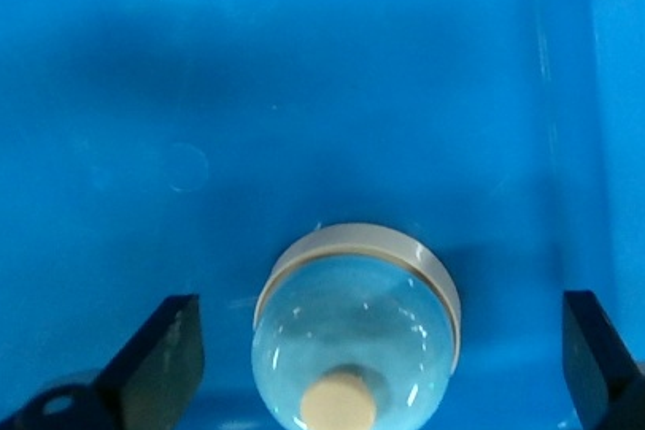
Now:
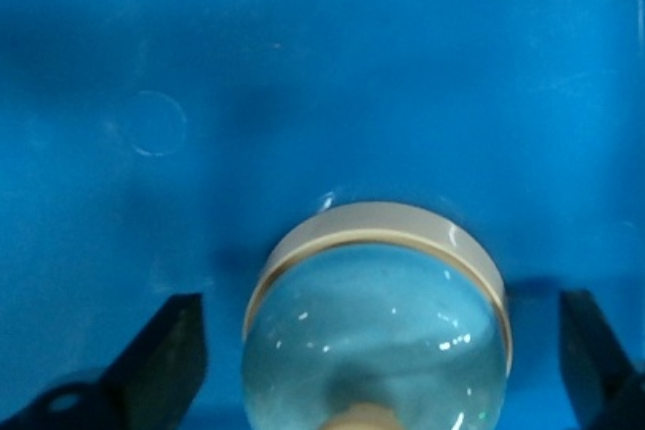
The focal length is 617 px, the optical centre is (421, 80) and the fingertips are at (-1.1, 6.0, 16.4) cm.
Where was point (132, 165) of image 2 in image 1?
[167, 197]
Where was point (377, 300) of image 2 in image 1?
[353, 297]
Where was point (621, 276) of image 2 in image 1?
[547, 284]
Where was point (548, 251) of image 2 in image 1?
[490, 266]
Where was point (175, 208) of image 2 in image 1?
[201, 231]
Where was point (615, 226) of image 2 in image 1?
[536, 240]
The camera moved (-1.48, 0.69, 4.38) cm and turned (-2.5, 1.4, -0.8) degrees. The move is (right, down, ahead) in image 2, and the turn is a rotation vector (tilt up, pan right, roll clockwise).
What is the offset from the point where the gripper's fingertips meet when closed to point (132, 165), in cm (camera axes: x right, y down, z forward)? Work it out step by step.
Same point in image 1: (167, 197)
Lens distortion: small
Corrected for the turn = (167, 197) rotated by (2.5, -1.4, 0.8) degrees = (150, 167)
Disparity in x = 150 − 132 = 18 px
Pixels from centre = 150 − 421 = -271 px
Depth = (focal length × move right − pixels from centre × move ahead) ÷ disparity = (617 × (-1.48) − (-271) × 4.38) ÷ 18 = (-913.16 − (-1186.98)) ÷ 18 = 273.82 ÷ 18 = 15.2 cm
Right of the camera = (x − centre x) × depth ÷ focal length = (132 − 421) × 15.2 ÷ 617 = -7.1 cm
Down from the camera = (y − centre y) × depth ÷ focal length = (165 − 80) × 15.2 ÷ 617 = 2.1 cm
From the fingertips = (right, down, depth) − fingertips = (-7.1, 2.1, 15.2) − (-1.1, 6.0, 16.4) = (-6.0, -3.9, -1.2) cm
Between the fingers? no
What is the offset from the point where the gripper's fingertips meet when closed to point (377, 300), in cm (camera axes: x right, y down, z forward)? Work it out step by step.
Same point in image 1: (353, 297)
Lens distortion: small
Corrected for the turn = (353, 297) rotated by (2.5, -1.4, 0.8) degrees = (336, 267)
Disparity in x = 336 − 377 = -41 px
Pixels from centre = 336 − 421 = -85 px
Depth = (focal length × move right − pixels from centre × move ahead) ÷ disparity = (617 × (-1.48) − (-85) × 4.38) ÷ (-41) = (-913.16 − (-372.3)) ÷ (-41) = -540.86 ÷ (-41) = 13.2 cm
Right of the camera = (x − centre x) × depth ÷ focal length = (377 − 421) × 13.2 ÷ 617 = -0.9 cm
Down from the camera = (y − centre y) × depth ÷ focal length = (300 − 80) × 13.2 ÷ 617 = 4.7 cm
From the fingertips = (right, down, depth) − fingertips = (-0.9, 4.7, 13.2) − (-1.1, 6.0, 16.4) = (0.2, -1.3, -3.2) cm
Between the fingers? maybe
